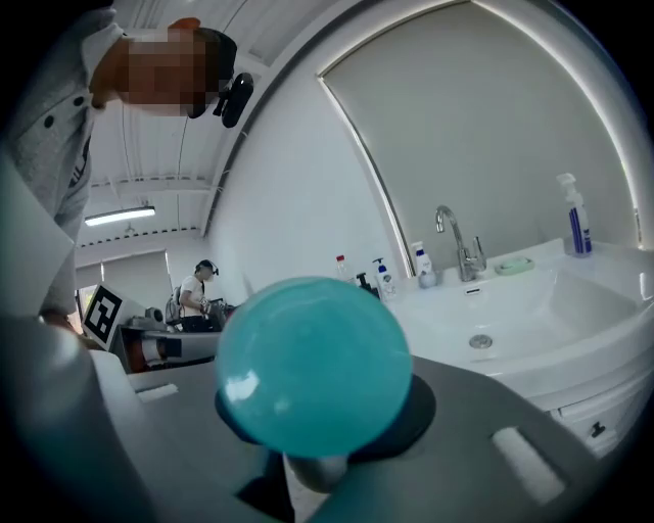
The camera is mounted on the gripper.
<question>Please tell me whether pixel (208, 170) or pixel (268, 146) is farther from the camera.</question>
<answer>Pixel (208, 170) is farther.</answer>
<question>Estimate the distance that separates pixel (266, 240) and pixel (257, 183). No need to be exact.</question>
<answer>0.6 meters</answer>
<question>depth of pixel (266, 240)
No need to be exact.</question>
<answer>Somewhere near 1.3 meters.</answer>
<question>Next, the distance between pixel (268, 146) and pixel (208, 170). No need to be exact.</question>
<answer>They're about 1.3 meters apart.</answer>
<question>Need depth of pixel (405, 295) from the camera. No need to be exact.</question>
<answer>Its depth is about 0.5 meters.</answer>
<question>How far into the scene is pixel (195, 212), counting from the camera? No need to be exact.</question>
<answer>About 2.4 meters.</answer>
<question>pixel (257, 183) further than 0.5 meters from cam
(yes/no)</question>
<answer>yes</answer>
